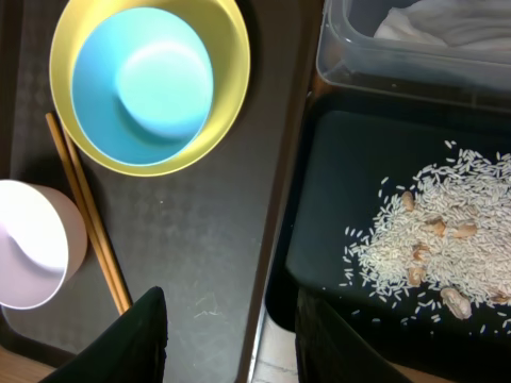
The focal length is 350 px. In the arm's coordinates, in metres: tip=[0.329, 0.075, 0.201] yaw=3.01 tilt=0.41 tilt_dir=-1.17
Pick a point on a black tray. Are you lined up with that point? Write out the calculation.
Black tray: at (358, 160)
Where the gripper would land: (281, 213)
Gap right in the picture ≈ 0.062 m
Gap up in the picture ≈ 0.045 m
Picture right, in the arm's axes = (cos(yaw), sin(yaw)) = (cos(3.01), sin(3.01)) = (-0.991, 0.131)
Picture up, in the arm's axes = (-sin(yaw), cos(yaw)) = (-0.131, -0.991)
Move = gap right * picture right + gap up * picture up = 0.062 * (-0.991, 0.131) + 0.045 * (-0.131, -0.991) = (-0.067, -0.036) m
New position = tip + move = (0.329, 0.075) + (-0.067, -0.036) = (0.262, 0.039) m
Length of the move = sqrt((-0.067)^2 + (-0.036)^2) = 0.076 m
Lined up (within 0.02 m)? 0.076 >= 0.02, so no
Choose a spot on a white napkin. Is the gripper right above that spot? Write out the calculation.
White napkin: at (464, 21)
Where the gripper would land: (281, 213)
Gap right in the picture ≈ 0.125 m
Gap up in the picture ≈ 0.140 m
Picture right, in the arm's axes = (cos(yaw), sin(yaw)) = (cos(3.01), sin(3.01)) = (-0.991, 0.131)
Picture up, in the arm's axes = (-sin(yaw), cos(yaw)) = (-0.131, -0.991)
Move = gap right * picture right + gap up * picture up = 0.125 * (-0.991, 0.131) + 0.140 * (-0.131, -0.991) = (-0.142, -0.122) m
New position = tip + move = (0.329, 0.075) + (-0.142, -0.122) = (0.187, -0.047) m
Length of the move = sqrt((-0.142)^2 + (-0.122)^2) = 0.187 m
Lined up (within 0.02 m)? 0.187 >= 0.02, so no
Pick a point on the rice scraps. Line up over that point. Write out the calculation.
Rice scraps: at (454, 234)
Where the gripper would land: (281, 213)
Gap right in the picture ≈ 0.133 m
Gap up in the picture ≈ -0.012 m
Picture right, in the arm's axes = (cos(yaw), sin(yaw)) = (cos(3.01), sin(3.01)) = (-0.991, 0.131)
Picture up, in the arm's axes = (-sin(yaw), cos(yaw)) = (-0.131, -0.991)
Move = gap right * picture right + gap up * picture up = 0.133 * (-0.991, 0.131) + (-0.012) * (-0.131, -0.991) = (-0.130, 0.029) m
New position = tip + move = (0.329, 0.075) + (-0.130, 0.029) = (0.199, 0.104) m
Length of the move = sqrt((-0.130)^2 + 0.029^2) = 0.133 m
Lined up to begin with (within 0.02 m)? 0.133 >= 0.02, so no
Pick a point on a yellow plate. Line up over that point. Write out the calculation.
Yellow plate: at (225, 53)
Where the gripper would land: (281, 213)
Gap right in the picture ≈ -0.047 m
Gap up in the picture ≈ 0.134 m
Picture right, in the arm's axes = (cos(yaw), sin(yaw)) = (cos(3.01), sin(3.01)) = (-0.991, 0.131)
Picture up, in the arm's axes = (-sin(yaw), cos(yaw)) = (-0.131, -0.991)
Move = gap right * picture right + gap up * picture up = -0.047 * (-0.991, 0.131) + 0.134 * (-0.131, -0.991) = (0.029, -0.139) m
New position = tip + move = (0.329, 0.075) + (0.029, -0.139) = (0.358, -0.064) m
Length of the move = sqrt(0.029^2 + (-0.139)^2) = 0.142 m
Lined up to begin with (within 0.02 m)? 0.142 >= 0.02, so no
